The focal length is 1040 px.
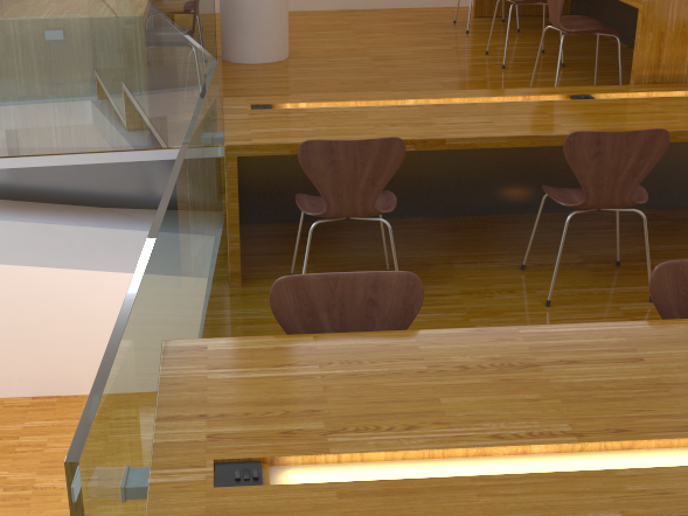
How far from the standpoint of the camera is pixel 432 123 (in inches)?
168

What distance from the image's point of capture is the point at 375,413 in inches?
85.1

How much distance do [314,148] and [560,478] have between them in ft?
6.55

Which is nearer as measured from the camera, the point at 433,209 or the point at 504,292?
the point at 504,292

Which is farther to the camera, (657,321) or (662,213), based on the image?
(662,213)

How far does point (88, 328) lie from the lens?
355 inches

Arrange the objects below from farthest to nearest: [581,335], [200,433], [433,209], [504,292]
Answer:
[433,209] → [504,292] → [581,335] → [200,433]

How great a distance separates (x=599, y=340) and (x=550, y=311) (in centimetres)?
156

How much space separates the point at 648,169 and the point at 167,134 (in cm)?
209

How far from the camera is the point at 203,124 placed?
3913 mm

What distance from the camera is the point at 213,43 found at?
4.57 meters

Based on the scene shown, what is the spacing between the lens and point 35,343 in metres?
9.02

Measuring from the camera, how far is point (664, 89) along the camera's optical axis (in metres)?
4.79

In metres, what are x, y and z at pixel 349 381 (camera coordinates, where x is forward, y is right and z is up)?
(2.29, 0.01, -0.27)

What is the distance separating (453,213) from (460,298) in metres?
0.93

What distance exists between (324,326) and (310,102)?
2.12 m

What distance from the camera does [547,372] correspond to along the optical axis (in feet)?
7.66

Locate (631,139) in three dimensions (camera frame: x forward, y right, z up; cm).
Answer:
(384, 104, 43)

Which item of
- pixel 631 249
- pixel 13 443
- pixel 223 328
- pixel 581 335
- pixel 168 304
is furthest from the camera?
pixel 13 443

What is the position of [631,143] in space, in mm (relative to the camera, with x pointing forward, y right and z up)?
(3844, 1039, 417)

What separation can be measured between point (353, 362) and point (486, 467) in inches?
18.0

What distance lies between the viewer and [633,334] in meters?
2.51
